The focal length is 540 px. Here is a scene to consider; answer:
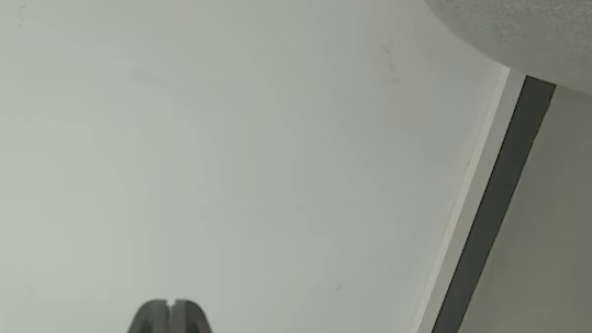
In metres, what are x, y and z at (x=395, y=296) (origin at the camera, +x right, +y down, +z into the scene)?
(0.141, 0.183, 0.789)

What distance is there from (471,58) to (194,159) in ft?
1.108

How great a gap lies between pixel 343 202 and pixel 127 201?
27.4 cm

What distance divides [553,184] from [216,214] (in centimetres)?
40.5

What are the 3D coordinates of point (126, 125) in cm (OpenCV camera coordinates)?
(-19.3, -5.0, 61.6)

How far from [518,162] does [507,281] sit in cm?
15.4

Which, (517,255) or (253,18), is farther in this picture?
(517,255)

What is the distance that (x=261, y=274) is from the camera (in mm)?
722

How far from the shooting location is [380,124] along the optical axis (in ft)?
2.305

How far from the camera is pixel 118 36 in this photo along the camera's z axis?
588 mm

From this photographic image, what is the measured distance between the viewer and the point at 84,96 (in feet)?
1.947

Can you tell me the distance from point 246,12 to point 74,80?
0.200m

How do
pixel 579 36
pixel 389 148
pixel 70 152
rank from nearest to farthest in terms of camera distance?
1. pixel 579 36
2. pixel 70 152
3. pixel 389 148

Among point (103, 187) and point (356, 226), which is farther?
point (356, 226)

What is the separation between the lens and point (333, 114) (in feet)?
2.238

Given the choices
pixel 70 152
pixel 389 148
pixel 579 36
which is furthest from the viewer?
pixel 389 148

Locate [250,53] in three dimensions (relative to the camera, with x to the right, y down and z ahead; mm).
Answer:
(-53, -123, 634)

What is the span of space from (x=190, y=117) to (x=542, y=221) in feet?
1.468

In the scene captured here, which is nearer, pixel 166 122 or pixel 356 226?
pixel 166 122

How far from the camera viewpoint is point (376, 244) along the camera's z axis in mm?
754

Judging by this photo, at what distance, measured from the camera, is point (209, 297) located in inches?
27.87

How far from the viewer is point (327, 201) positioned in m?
0.715

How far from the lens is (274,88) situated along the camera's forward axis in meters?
0.653
